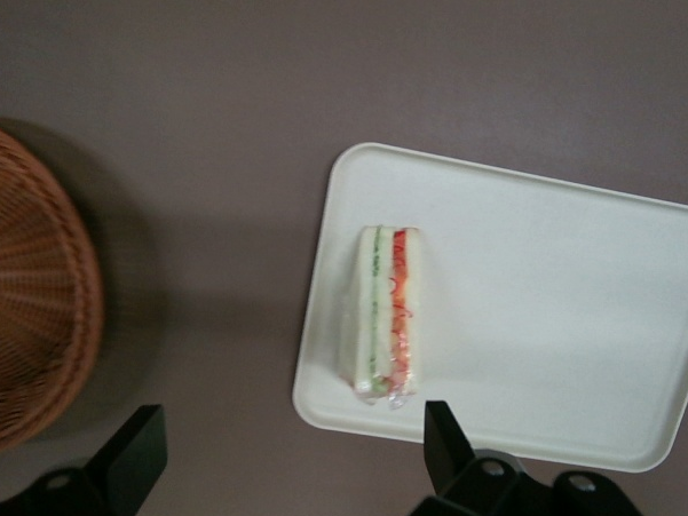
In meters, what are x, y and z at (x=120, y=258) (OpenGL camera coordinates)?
(-0.198, 0.000, -0.398)

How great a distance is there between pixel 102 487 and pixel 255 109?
0.33m

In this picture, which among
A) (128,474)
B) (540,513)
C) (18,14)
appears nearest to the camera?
(540,513)

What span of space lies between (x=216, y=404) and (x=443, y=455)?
35.1 cm

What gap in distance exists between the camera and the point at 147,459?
13.0 centimetres

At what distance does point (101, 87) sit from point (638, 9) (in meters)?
0.45

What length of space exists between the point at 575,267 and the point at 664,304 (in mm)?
97

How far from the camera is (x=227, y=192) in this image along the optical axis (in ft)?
1.28

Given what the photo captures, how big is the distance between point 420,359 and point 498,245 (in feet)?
0.42

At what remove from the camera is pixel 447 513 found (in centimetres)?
8.3

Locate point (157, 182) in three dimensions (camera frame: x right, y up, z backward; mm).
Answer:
(-161, 65, -387)

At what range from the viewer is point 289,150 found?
38.4cm

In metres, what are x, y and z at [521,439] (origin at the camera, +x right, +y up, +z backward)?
(0.176, -0.181, -0.433)

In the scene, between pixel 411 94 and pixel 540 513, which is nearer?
pixel 540 513

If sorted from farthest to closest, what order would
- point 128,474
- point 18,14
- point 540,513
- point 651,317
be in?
point 651,317 → point 18,14 → point 128,474 → point 540,513

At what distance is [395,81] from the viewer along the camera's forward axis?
37.5 cm

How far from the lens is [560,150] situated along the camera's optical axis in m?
0.39

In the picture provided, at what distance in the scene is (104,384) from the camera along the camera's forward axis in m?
0.42

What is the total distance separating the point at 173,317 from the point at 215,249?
0.247 ft

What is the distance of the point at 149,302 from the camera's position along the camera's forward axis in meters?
0.41

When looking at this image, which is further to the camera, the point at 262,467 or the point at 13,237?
the point at 262,467

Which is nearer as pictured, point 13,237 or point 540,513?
point 540,513

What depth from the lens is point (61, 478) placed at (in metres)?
0.10
